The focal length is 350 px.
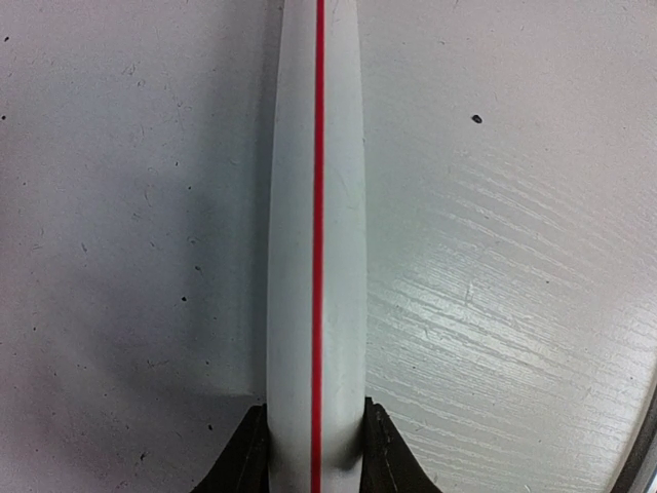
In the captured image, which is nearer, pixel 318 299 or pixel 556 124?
pixel 318 299

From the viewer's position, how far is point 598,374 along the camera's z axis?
9.4 centimetres

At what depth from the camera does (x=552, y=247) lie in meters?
0.101

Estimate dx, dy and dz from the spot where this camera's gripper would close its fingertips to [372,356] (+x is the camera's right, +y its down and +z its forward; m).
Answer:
(0.015, -0.018, 0.004)

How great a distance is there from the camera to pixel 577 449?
0.090 metres

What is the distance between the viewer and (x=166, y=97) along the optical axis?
11.2 centimetres

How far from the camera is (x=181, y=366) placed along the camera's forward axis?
98mm

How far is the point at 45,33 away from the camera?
0.122m

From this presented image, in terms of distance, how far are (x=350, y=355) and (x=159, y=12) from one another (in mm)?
153

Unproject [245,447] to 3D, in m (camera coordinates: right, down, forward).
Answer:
(-0.017, 0.047, 0.068)

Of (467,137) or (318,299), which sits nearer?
(318,299)

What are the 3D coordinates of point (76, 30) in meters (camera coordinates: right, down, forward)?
(-0.119, -0.102, 0.120)

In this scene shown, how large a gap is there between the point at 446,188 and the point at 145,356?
0.362 ft

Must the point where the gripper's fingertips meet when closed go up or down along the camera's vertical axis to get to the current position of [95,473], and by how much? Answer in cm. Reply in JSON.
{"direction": "down", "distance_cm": 3.6}

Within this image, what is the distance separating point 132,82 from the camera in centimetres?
11.4

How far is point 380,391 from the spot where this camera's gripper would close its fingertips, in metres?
0.019

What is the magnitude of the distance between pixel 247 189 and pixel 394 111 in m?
0.054

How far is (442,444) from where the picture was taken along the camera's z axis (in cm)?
9.3

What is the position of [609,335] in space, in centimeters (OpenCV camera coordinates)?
(10.8, 3.6, 9.6)

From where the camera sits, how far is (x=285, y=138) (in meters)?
0.100

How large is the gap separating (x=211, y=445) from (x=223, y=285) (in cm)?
5.2

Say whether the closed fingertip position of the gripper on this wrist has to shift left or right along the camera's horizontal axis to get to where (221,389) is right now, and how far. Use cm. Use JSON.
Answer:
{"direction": "left", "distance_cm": 3.0}

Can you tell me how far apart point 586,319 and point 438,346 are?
0.059 m
